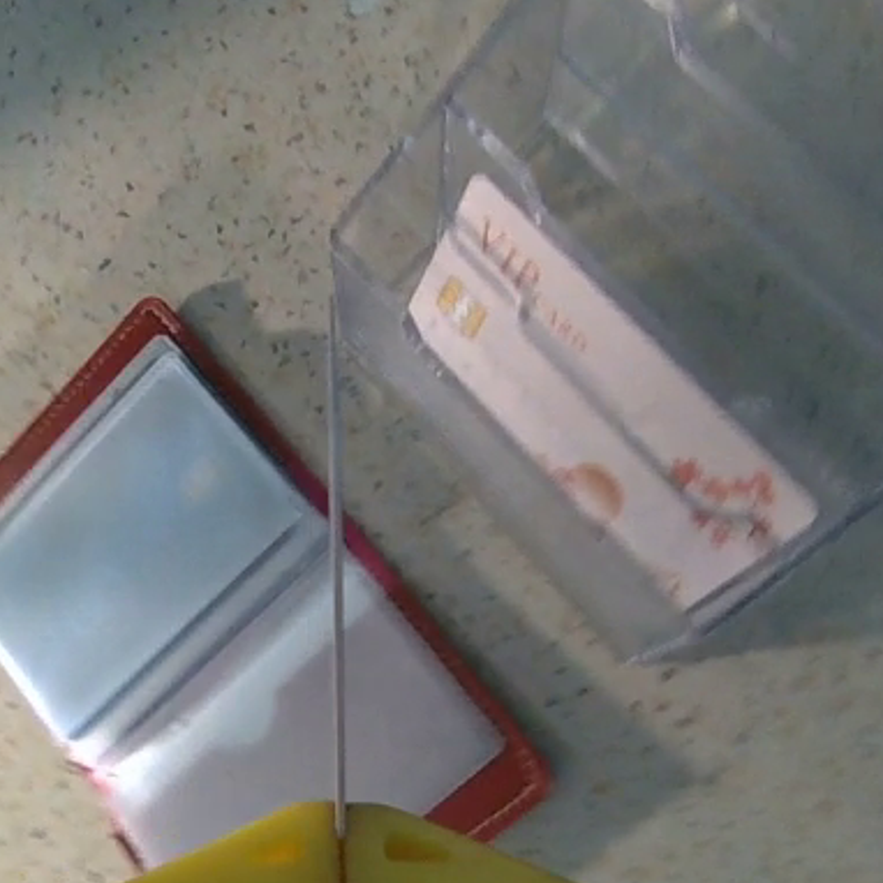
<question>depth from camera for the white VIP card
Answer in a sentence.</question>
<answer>It's roughly 17.2 cm from the lens.</answer>
